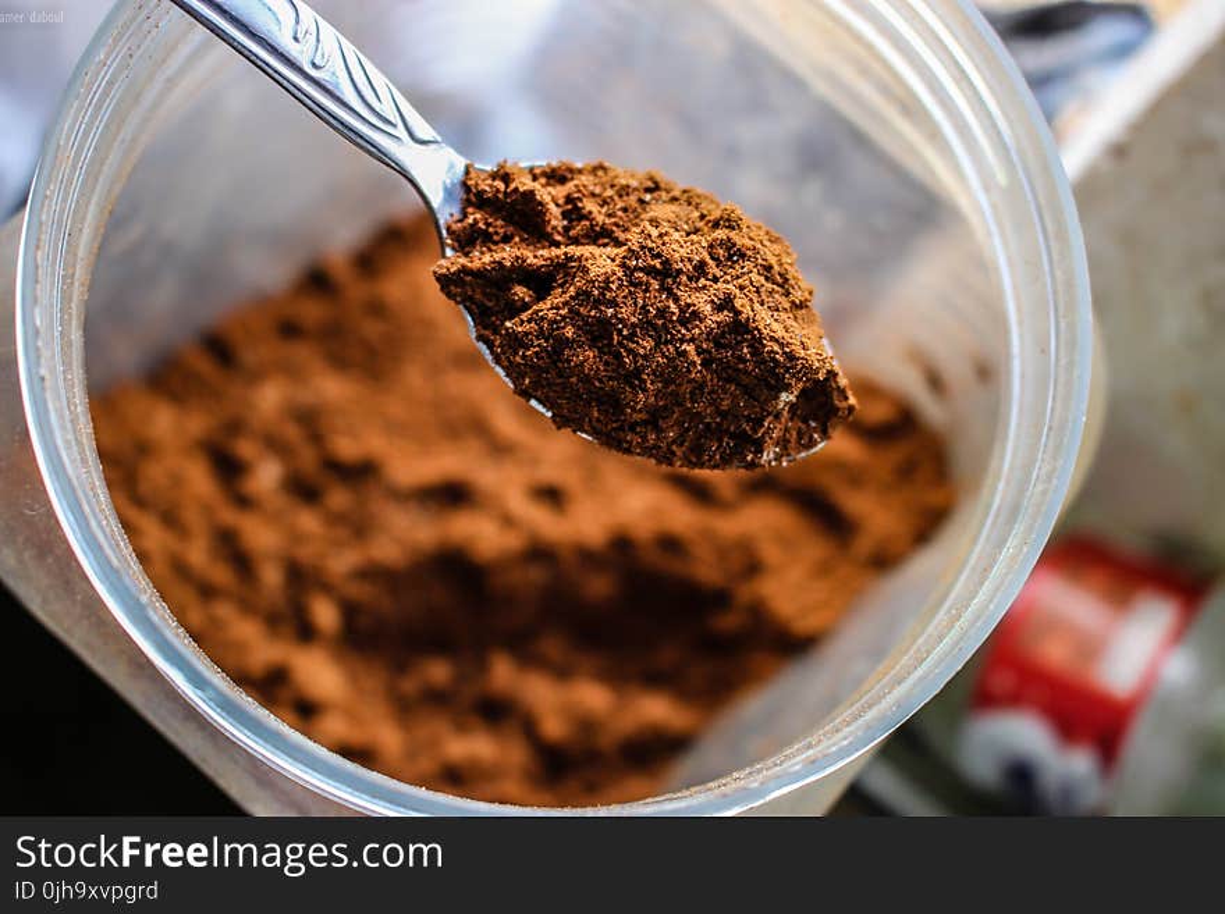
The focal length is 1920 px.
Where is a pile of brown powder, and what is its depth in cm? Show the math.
Position in the image: (478, 541)
Edges: (102, 458), (833, 618)
Size in pixels = √((833 − 102)² + (618 − 458)²) = 748 px
Real size ≈ 8.5 cm
Depth = focal length × real size / size in pixels = 1920 × 8.5 / 748 = 21.8 cm
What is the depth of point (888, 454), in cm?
22.2
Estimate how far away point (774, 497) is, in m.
0.222
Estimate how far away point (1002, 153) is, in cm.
18.7
